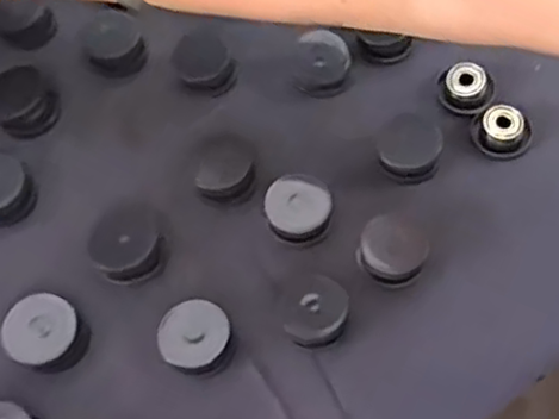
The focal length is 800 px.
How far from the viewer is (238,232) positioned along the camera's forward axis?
414mm

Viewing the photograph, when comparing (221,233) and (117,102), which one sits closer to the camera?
(221,233)

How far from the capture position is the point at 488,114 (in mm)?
419

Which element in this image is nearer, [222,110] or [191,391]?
[191,391]

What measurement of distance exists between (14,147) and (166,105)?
0.083 m

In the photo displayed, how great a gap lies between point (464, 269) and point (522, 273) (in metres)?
0.030

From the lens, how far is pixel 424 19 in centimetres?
32.8

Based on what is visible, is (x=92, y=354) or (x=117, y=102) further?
(x=117, y=102)

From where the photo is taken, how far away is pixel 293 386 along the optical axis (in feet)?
1.239

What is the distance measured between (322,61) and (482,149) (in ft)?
0.340

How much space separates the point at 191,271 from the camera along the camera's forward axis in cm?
40.7

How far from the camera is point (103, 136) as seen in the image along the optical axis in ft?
1.492

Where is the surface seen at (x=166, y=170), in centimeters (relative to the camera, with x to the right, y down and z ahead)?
(-5.8, -2.0, 43.8)

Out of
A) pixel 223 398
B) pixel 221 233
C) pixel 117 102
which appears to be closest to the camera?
pixel 223 398

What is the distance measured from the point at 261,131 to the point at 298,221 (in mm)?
70

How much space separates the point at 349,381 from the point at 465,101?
0.550ft

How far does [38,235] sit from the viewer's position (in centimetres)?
43.2

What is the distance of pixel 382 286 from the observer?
389 mm

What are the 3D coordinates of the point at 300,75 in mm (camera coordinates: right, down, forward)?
(13, -76, 454)

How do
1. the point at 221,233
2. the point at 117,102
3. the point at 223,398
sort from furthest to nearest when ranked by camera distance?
the point at 117,102 → the point at 221,233 → the point at 223,398

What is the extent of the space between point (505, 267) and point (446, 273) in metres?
0.031

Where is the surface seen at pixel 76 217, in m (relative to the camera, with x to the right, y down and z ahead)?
(-0.102, 0.004, 0.433)

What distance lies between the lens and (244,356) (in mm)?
387
